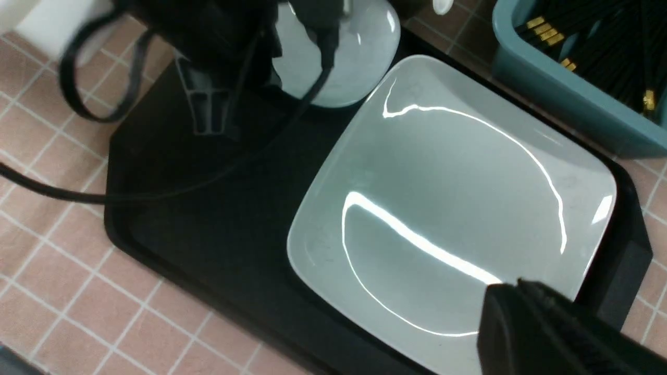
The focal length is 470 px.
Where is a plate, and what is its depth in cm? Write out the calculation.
Position in the image: (453, 208)
Opposite edges: (380, 340), (523, 111)
Size in the image = sqrt((523 - 380)^2 + (340 - 111)^2) = 270 px
Actual size ≈ 24.7 cm
Distance from the camera = focal length * actual size / size in the image = 470 * 24.7 / 270 = 43.0 cm
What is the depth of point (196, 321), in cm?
38.9
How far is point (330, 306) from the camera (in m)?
0.402
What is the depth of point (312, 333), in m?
0.397
